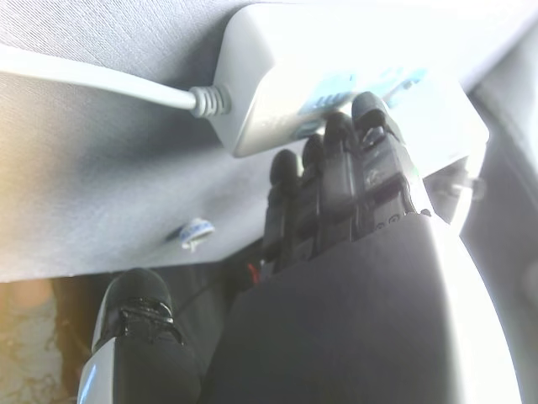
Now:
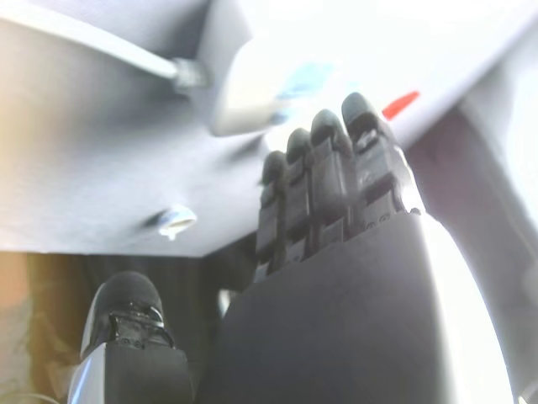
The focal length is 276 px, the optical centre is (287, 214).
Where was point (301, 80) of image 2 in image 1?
[322, 94]
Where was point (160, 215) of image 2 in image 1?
[180, 229]
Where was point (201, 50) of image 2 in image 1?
[219, 75]
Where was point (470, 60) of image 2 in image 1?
[487, 45]
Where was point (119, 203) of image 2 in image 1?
[141, 224]
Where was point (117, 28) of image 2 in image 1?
[133, 62]
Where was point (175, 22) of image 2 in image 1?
[190, 49]
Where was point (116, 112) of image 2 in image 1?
[135, 142]
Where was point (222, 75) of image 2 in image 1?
[243, 100]
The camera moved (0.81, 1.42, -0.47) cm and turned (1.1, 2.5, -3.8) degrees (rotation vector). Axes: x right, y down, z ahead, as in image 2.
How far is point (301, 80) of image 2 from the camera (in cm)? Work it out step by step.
Match in image 1: (322, 94)
Lens distortion: small
Without the rotation = (322, 94) rotated by (-1.1, -2.5, 3.8) degrees = (317, 103)
Shift in y = 103 − 80 = 23 px
Pixels from centre = 103 − 214 = -111 px
Depth = (focal length × move down − pixels from centre × move ahead) / shift = (276 × 1.42 − (-111) × (-0.47)) / 23 = (391.92 − 52.17) / 23 = 339.75 / 23 = 14.8 cm
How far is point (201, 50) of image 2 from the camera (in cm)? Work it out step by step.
Match in image 1: (219, 75)
Lens distortion: small
Without the rotation = (219, 75) rotated by (-1.1, -2.5, 3.8) degrees = (216, 76)
Shift in y = 76 − 50 = 26 px
Pixels from centre = 76 − 214 = -138 px
Depth = (focal length × move down − pixels from centre × move ahead) / shift = (276 × 1.42 − (-138) × (-0.47)) / 26 = (391.92 − 64.86) / 26 = 327.06 / 26 = 12.6 cm
